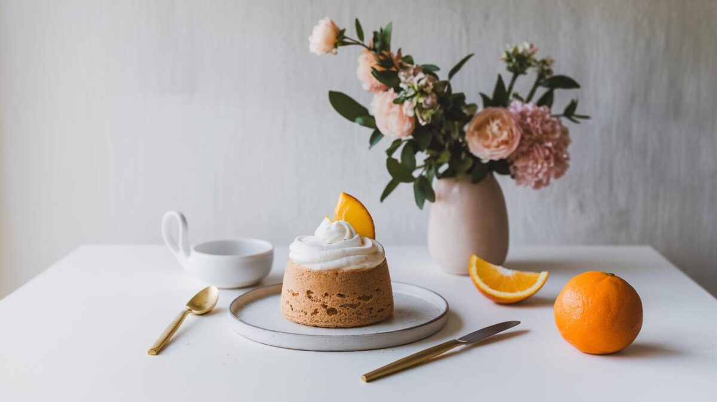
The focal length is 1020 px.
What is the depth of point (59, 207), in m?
1.446
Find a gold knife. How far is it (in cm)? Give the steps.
Position in the image: (437, 351)
Opposite edges: (361, 379), (518, 321)
Size in pixels = sqrt((518 - 361)^2 + (379 - 321)^2) = 167 px
Real size ≈ 14.9 cm
Depth = focal length * real size / size in pixels = 1020 * 14.9 / 167 = 91.0 cm
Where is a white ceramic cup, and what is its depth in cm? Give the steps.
Position in the image: (219, 257)
Opposite edges: (162, 236), (268, 272)
Size in pixels = sqrt((268 - 162)^2 + (272 - 236)^2) = 112 px
Real size ≈ 12.3 cm
Depth = focal length * real size / size in pixels = 1020 * 12.3 / 112 = 112.0 cm
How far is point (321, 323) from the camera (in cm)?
96.9
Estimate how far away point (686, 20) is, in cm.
137.7
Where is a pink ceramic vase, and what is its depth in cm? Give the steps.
Position in the image: (467, 223)
Opposite edges: (456, 273), (489, 174)
Size in pixels = sqrt((489 - 456)^2 + (273 - 174)^2) = 104 px
Real size ≈ 12.1 cm
Depth = focal length * real size / size in pixels = 1020 * 12.1 / 104 = 118.7 cm
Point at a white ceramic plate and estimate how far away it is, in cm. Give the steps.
Position in the image: (304, 337)
Opposite edges: (230, 322), (446, 318)
Size in pixels = sqrt((446 - 230)^2 + (322 - 318)^2) = 216 px
Real size ≈ 20.4 cm
Depth = focal length * real size / size in pixels = 1020 * 20.4 / 216 = 96.3 cm
